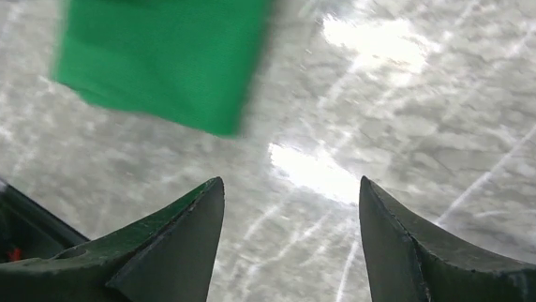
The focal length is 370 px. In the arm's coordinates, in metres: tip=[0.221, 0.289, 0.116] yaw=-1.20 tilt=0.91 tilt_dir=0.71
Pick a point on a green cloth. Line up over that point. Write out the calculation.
Green cloth: at (162, 38)
Going straight down, the gripper lands at: (358, 165)
Gap right in the image ≈ -0.140 m
Gap up in the image ≈ 0.090 m
Image right, in the arm's axes = (cos(yaw), sin(yaw)) = (cos(-1.20), sin(-1.20)) = (0.362, -0.932)
Image up, in the arm's axes = (-sin(yaw), cos(yaw)) = (0.932, 0.362)
Move = gap right × image right + gap up × image up = -0.140 × (0.362, -0.932) + 0.090 × (0.932, 0.362) = (0.033, 0.163) m
Goal = tip + move = (0.221, 0.289) + (0.033, 0.163) = (0.254, 0.452) m
Length of the move = √(0.033² + 0.163²) = 0.166 m
Already lined up (within 0.02 m)? 0.166 ≥ 0.02, so no
